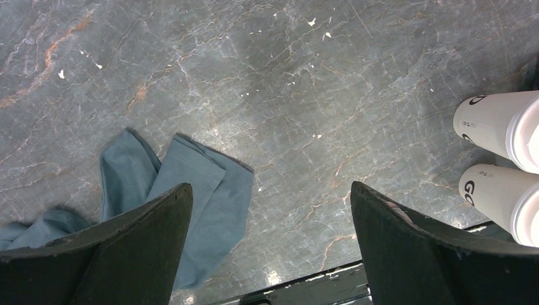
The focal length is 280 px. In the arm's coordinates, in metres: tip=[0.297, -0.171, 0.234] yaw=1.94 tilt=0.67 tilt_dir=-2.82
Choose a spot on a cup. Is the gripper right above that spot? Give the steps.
Cup: pixel (496, 117)
Where the gripper would land: (265, 132)
Offset right in the picture ~ 0.252 m
Offset up in the picture ~ 0.023 m
Picture right, in the arm's axes = (cos(yaw), sin(yaw)) = (cos(1.94), sin(1.94)) = (-0.361, 0.933)
Picture up, in the arm's axes = (-sin(yaw), cos(yaw)) = (-0.933, -0.361)
Move = offset right * picture right + offset up * picture up = 0.252 * (-0.361, 0.933) + 0.023 * (-0.933, -0.361) = (-0.112, 0.227) m
Target = tip + move = (0.297, -0.171) + (-0.112, 0.227) = (0.185, 0.056) m
Distance to move = sqrt((-0.112)**2 + 0.227**2) = 0.253 m
Lined up (within 0.02 m)? 0.253 >= 0.02, so no
